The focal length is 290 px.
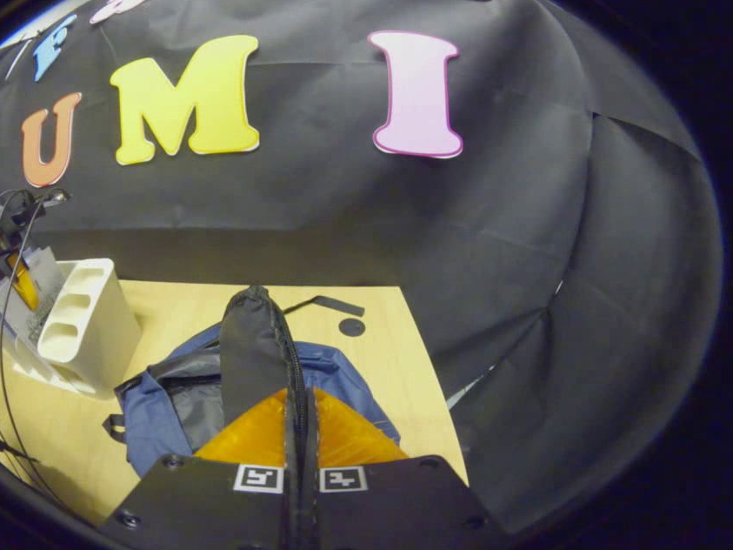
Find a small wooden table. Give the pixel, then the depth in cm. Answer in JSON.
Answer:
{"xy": [182, 300], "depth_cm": 59.6}

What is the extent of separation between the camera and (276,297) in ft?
2.18

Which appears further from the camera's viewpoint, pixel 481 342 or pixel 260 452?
pixel 481 342

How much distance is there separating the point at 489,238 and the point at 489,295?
175mm

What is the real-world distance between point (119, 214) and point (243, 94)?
0.45m

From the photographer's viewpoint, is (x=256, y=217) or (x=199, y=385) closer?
(x=199, y=385)

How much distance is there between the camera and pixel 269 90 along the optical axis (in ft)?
1.34

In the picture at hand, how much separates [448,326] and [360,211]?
43.0 cm

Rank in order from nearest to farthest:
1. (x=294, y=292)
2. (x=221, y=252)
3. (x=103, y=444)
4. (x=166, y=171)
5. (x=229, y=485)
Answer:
(x=229, y=485) < (x=103, y=444) < (x=166, y=171) < (x=221, y=252) < (x=294, y=292)

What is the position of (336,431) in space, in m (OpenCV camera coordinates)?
(-0.008, 0.069, 0.097)

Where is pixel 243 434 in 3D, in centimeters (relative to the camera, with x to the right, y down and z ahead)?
(-4.3, 6.9, 8.5)

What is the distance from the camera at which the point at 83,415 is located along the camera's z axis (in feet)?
0.84

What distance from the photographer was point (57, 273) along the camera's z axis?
11.99 inches

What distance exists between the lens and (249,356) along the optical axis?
16.9 centimetres

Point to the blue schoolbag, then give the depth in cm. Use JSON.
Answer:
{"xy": [151, 417], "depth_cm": 29.8}

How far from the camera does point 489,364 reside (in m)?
0.81

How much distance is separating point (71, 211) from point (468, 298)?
3.641ft

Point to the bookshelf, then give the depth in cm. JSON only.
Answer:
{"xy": [90, 325], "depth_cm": 28.6}

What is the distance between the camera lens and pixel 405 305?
27.74 inches

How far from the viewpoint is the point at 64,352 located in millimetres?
232
